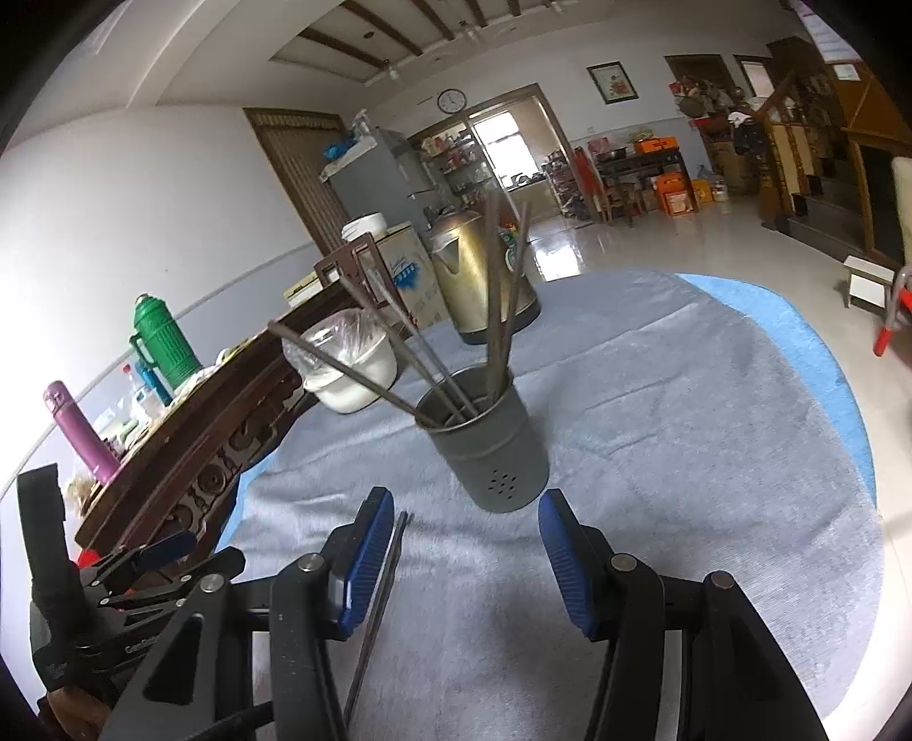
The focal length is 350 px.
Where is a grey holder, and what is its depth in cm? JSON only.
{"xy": [495, 454], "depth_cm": 24.7}
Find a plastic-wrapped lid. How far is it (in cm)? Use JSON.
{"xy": [346, 336], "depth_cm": 54.2}
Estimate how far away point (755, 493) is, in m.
0.174
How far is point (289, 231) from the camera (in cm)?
209.7
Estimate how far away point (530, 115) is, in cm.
334.1
